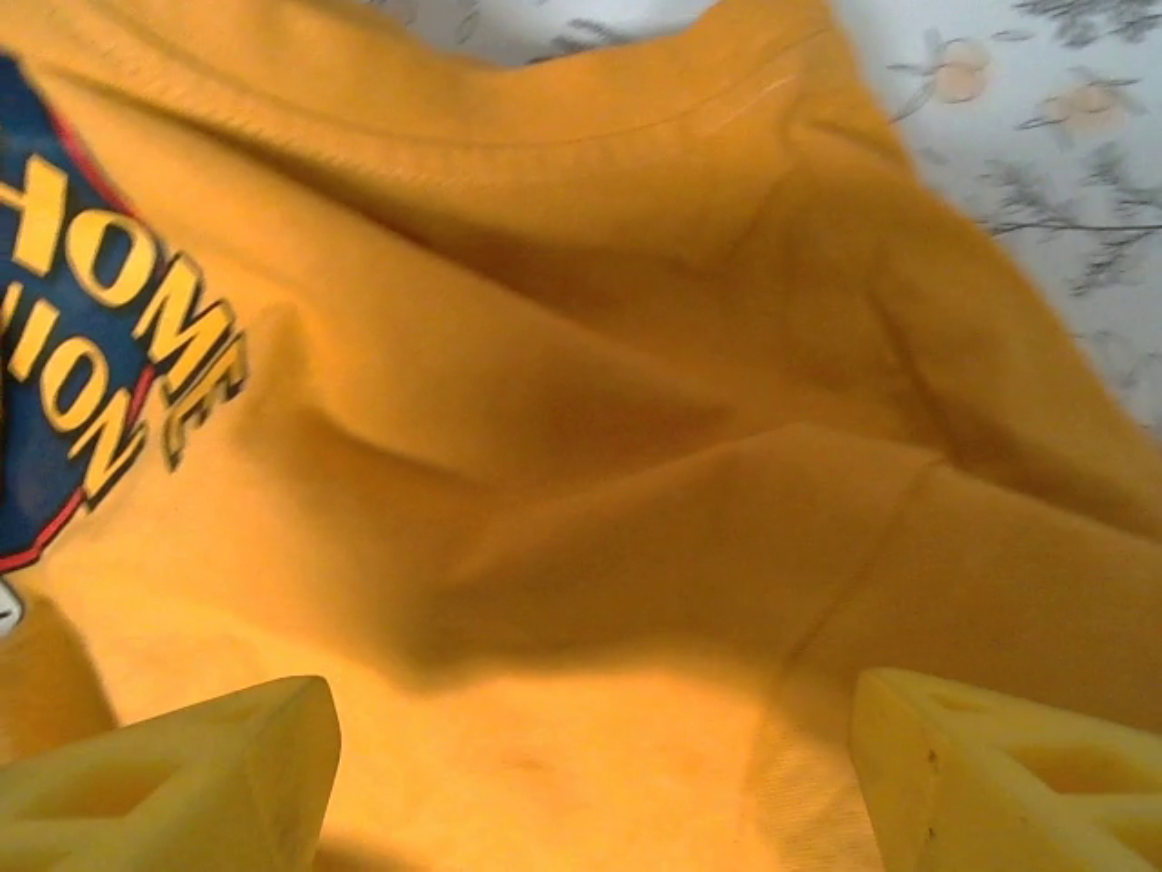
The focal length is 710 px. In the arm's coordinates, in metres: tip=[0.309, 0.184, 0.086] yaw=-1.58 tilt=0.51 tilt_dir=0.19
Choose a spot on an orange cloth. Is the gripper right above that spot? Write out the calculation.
Orange cloth: pixel (643, 422)
Spot straight below the gripper: (613, 648)
Gap right in the picture: about 0.006 m
Gap up in the picture: about 0.041 m
Picture right, in the arm's axes = (cos(yaw), sin(yaw)) = (cos(-1.58), sin(-1.58)) = (-0.009, -1.000)
Picture up, in the arm's axes = (-sin(yaw), cos(yaw)) = (1.000, -0.009)
Move = gap right * picture right + gap up * picture up = 0.006 * (-0.009, -1.000) + 0.041 * (1.000, -0.009) = (0.041, -0.006) m
Target = tip + move = (0.309, 0.184) + (0.041, -0.006) = (0.350, 0.178) m
Distance to move = sqrt(0.041^2 + (-0.006)^2) = 0.041 m
Lined up (within 0.02 m)? 0.041 >= 0.02, so no
